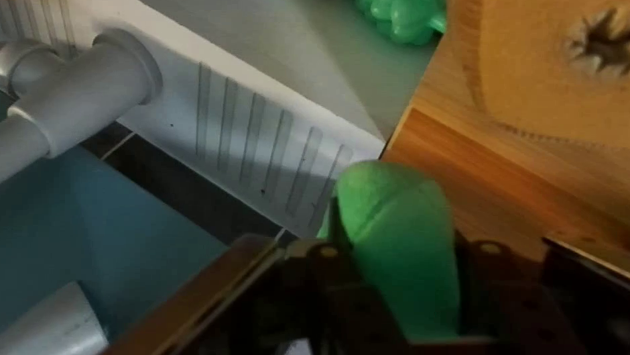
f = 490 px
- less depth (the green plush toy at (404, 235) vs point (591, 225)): The green plush toy at (404, 235)
